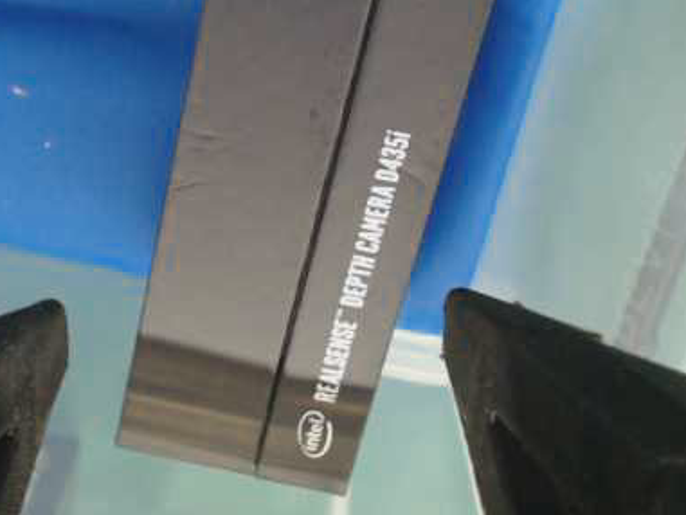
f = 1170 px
estimated depth of the box @ (312, 146) - 23 cm
point (454, 44) distance to camera - 22 cm
point (380, 96) depth value - 22 cm
point (123, 276) depth value - 34 cm
camera depth of point (364, 157) - 23 cm
depth reading for point (339, 224) - 23 cm
